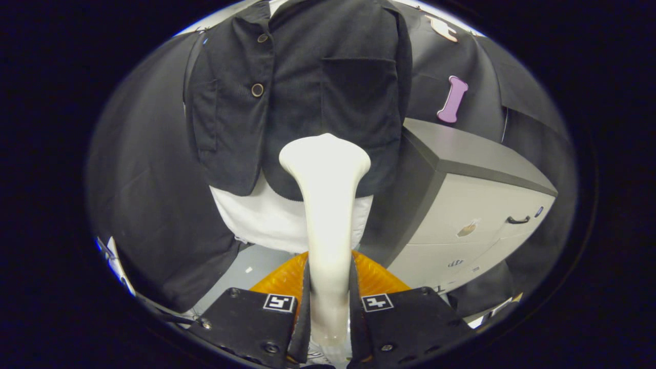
Which is at less depth: the jacket at (302,97) or pixel (411,252)? Return JSON.
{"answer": "jacket at (302,97)"}
What's the distance from my viewpoint to pixel (315,178), in millimetres? Return JSON.
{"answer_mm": 132}
Which is closer: the steamer at (326,205), the white shirt at (261,217)? Return JSON.
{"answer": "steamer"}
Tell me the distance between pixel (425,78) and the white shirt at (261,217). [millimetres] Return JSON.
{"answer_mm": 830}
Compute the norm of the vector from pixel (251,271) to the steamer at (326,205). [millimetres] Return JSON.
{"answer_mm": 1329}
